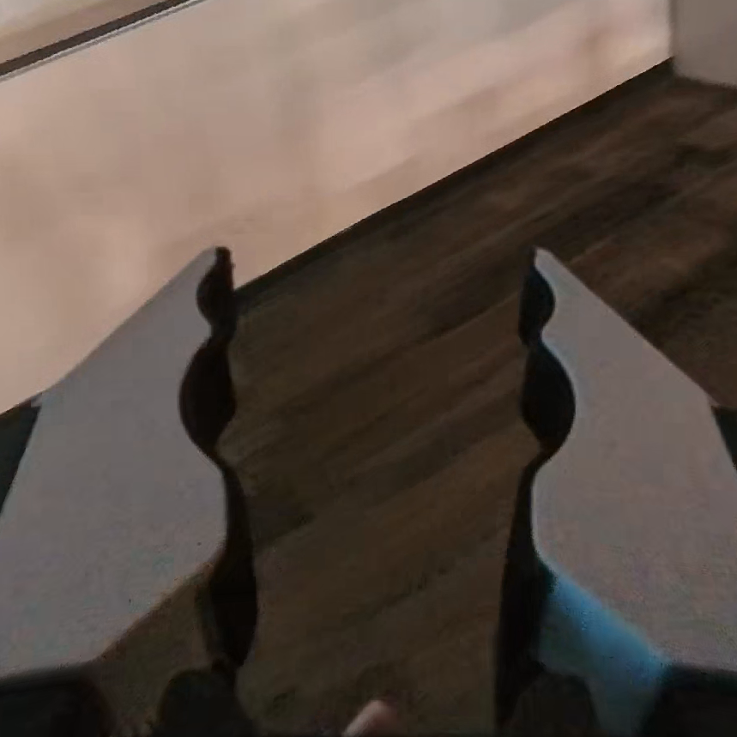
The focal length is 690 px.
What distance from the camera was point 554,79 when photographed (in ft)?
6.855

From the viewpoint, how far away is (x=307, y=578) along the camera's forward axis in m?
1.250

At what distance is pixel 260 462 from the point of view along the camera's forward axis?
1.485m

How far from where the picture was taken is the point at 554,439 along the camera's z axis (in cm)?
9.9

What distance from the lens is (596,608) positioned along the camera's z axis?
0.068m

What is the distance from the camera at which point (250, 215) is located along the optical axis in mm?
1827
